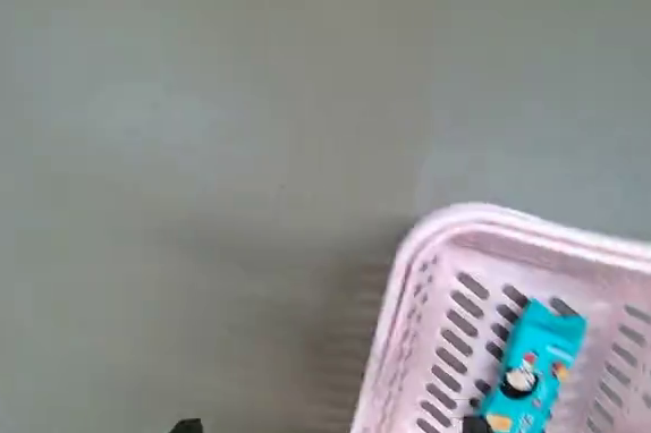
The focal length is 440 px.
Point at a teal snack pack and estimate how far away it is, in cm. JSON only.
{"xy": [544, 342], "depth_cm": 35.7}
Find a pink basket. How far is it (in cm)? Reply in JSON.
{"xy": [635, 425], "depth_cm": 29.7}
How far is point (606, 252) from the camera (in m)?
0.232
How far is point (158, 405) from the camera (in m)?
0.477
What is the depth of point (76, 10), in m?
0.449
